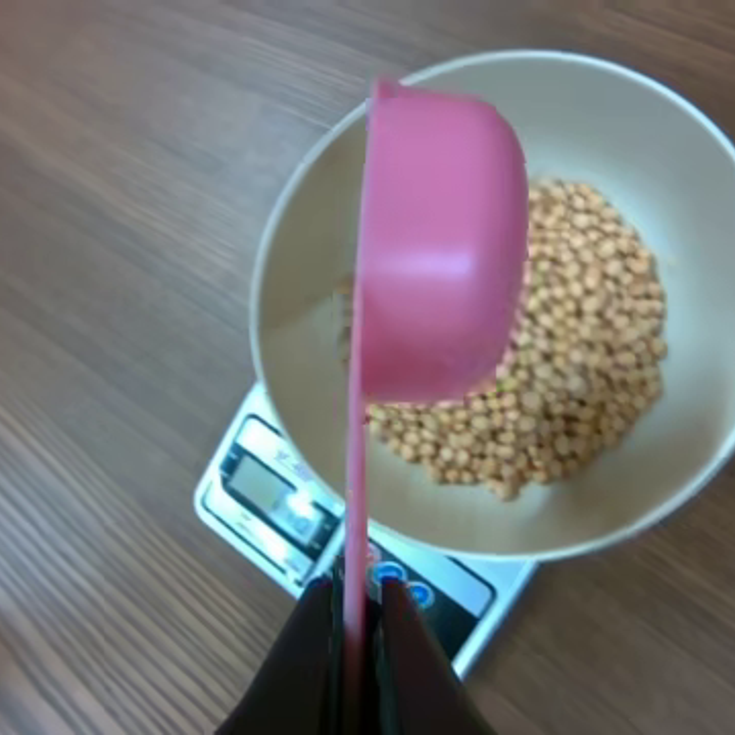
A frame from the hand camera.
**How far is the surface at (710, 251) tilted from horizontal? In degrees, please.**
75°

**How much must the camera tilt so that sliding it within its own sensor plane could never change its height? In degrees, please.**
19°

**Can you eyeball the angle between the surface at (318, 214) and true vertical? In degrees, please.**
13°

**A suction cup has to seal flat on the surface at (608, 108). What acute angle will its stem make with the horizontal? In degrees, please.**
15°

